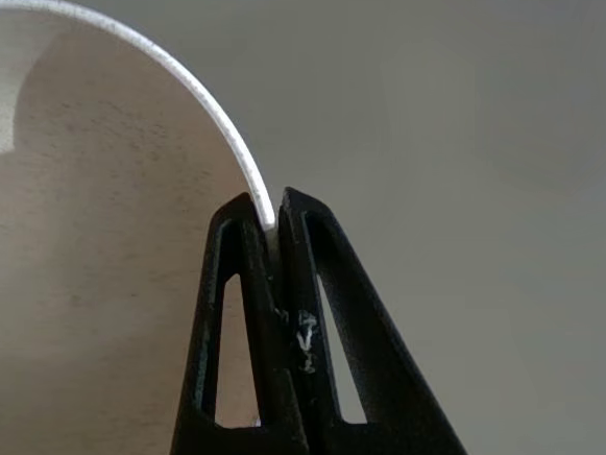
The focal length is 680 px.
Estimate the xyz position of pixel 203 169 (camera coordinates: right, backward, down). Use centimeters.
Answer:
(-2.3, -15.7, -1.3)

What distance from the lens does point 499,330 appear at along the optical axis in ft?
0.83

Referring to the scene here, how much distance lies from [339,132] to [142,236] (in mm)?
106

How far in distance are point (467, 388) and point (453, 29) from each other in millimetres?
132

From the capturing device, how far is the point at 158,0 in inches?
10.20

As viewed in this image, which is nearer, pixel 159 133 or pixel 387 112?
pixel 159 133

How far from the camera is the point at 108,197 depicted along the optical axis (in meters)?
0.17

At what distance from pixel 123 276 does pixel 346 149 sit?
0.363 feet

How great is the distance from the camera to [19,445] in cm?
16.3

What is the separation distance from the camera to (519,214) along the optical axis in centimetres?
23.8

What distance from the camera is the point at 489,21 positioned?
22.3 cm

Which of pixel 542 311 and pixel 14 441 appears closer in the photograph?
pixel 14 441

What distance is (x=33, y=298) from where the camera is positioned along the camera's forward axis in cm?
17.2

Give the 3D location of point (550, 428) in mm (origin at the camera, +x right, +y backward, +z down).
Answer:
(90, -259, 74)

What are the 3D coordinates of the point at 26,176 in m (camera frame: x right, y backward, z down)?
(-0.070, -0.166, -0.013)

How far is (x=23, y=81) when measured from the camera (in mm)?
154

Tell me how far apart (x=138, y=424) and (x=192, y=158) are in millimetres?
67

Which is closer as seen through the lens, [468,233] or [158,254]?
[158,254]

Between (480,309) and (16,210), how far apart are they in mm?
165

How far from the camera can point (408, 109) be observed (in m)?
0.24
